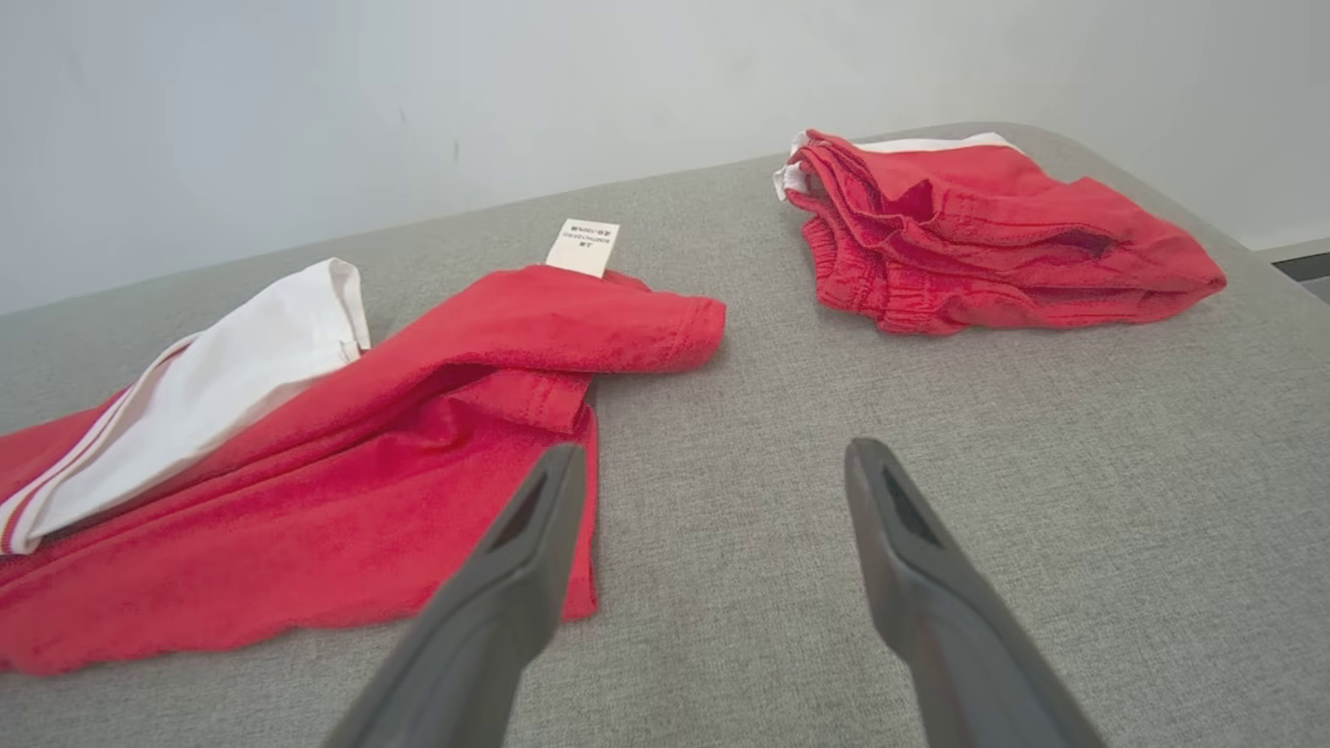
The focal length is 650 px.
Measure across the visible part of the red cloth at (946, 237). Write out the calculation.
Real size ≈ 17.8 cm
Edge pixels: (804, 228), (1206, 254)
Size in pixels = √((1206 − 804)² + (254 − 228)²) = 403 px
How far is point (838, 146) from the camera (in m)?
0.315
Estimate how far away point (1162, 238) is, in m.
0.264
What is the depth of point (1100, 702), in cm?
18.1
